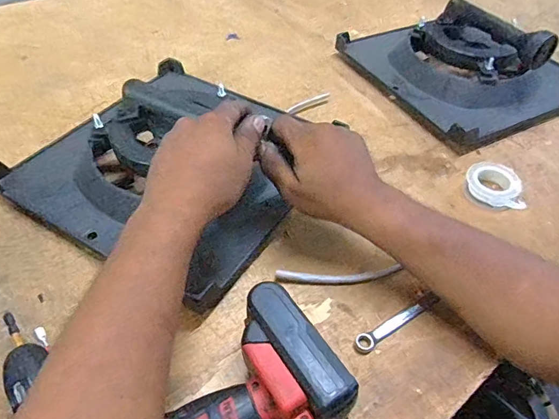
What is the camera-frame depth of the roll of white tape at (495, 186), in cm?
50.0
